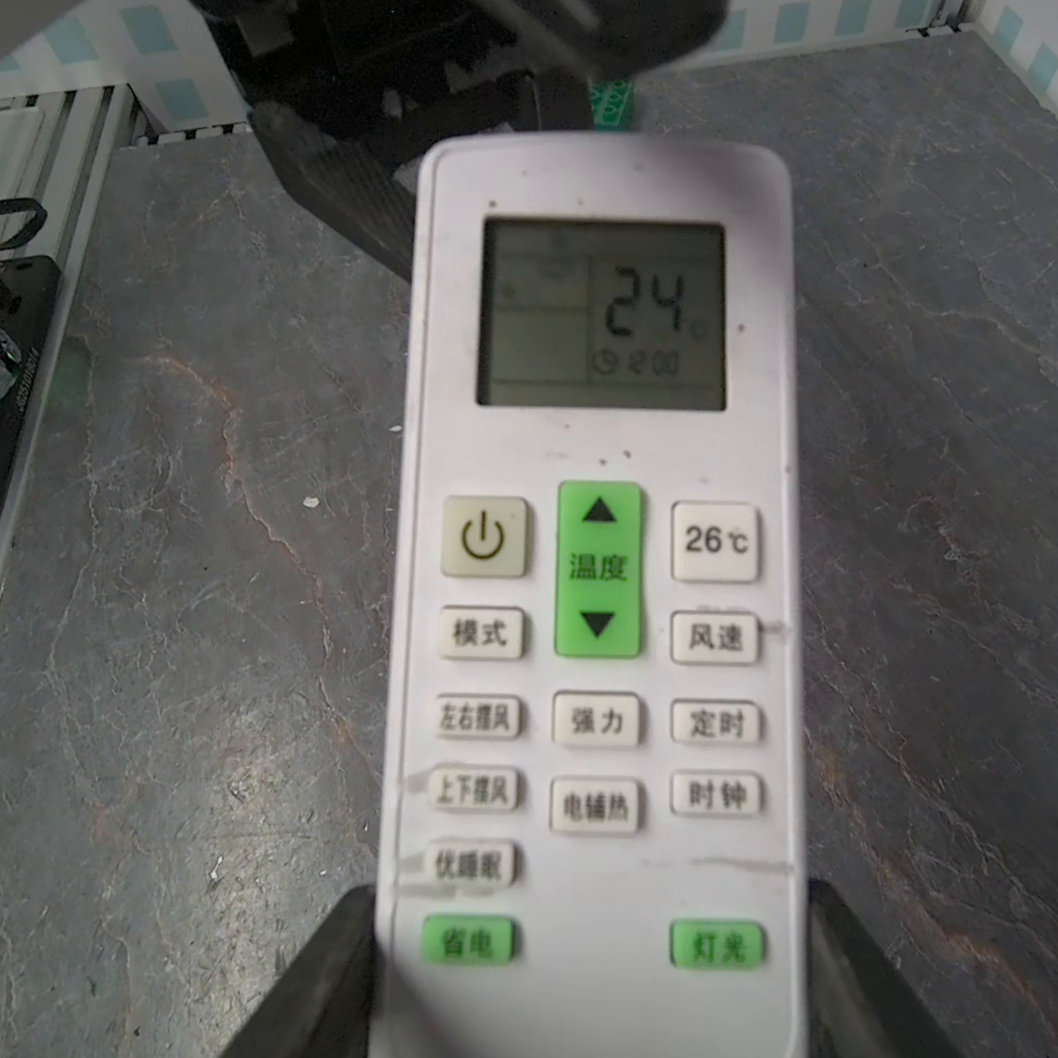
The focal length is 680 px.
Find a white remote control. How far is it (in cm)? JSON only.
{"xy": [589, 1021], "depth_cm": 8.2}
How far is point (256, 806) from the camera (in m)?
0.285
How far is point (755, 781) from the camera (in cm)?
8.6
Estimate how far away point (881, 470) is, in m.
0.360
